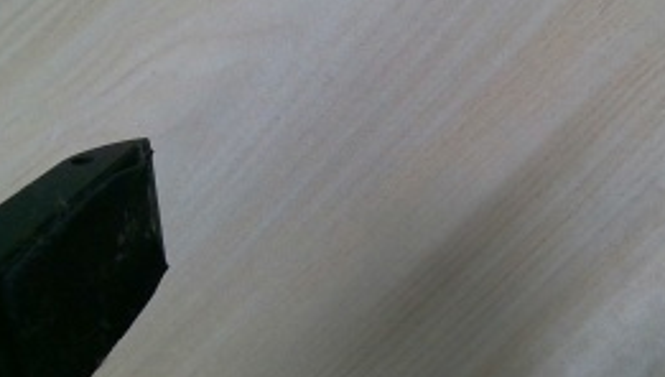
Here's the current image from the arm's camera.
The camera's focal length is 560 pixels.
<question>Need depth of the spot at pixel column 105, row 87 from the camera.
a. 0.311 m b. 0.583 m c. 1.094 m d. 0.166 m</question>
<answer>d.</answer>
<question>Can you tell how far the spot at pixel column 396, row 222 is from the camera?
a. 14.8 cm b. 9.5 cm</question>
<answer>a.</answer>
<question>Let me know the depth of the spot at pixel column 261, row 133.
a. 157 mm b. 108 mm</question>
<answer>a.</answer>
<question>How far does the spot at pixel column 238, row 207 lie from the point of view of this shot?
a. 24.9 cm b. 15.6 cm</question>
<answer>b.</answer>
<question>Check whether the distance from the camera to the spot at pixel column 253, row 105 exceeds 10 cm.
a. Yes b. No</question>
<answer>a.</answer>
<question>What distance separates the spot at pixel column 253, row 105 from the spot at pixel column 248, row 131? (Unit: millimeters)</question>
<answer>7 mm.</answer>
